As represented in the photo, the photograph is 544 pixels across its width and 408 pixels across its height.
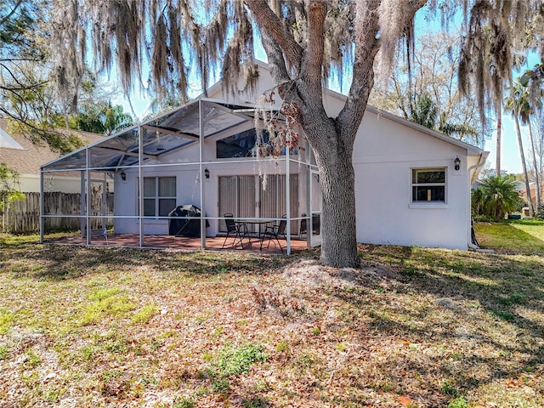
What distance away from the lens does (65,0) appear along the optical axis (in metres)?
7.35

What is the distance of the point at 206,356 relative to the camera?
3412mm

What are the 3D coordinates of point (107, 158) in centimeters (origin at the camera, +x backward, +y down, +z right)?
(-1215, -156, -562)

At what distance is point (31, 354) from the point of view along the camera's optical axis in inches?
138

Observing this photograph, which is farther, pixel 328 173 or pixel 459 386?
pixel 328 173

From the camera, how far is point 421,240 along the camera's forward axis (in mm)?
9578

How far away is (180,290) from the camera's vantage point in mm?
5574

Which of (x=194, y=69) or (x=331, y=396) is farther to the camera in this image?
(x=194, y=69)

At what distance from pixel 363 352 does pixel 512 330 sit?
73.8 inches

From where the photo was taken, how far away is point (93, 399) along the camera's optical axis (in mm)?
2773

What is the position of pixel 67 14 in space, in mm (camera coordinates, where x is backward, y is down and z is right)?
(-7246, -3875, -4170)

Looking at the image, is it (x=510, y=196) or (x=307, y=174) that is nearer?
(x=307, y=174)

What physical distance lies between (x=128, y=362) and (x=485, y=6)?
7.66 metres

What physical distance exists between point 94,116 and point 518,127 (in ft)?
94.7

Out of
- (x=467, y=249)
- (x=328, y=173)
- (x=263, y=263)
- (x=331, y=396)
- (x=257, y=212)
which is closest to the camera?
(x=331, y=396)

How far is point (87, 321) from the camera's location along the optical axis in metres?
4.30

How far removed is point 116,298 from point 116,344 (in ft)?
5.23

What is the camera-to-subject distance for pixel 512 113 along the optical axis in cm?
2450

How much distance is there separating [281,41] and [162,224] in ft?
28.3

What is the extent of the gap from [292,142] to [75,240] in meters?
9.02

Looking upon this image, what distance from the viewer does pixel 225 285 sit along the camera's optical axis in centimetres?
580

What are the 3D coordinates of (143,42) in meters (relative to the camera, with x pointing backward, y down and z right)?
(-7.44, -3.39, -2.70)

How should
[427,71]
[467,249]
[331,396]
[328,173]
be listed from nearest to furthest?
[331,396] → [328,173] → [467,249] → [427,71]
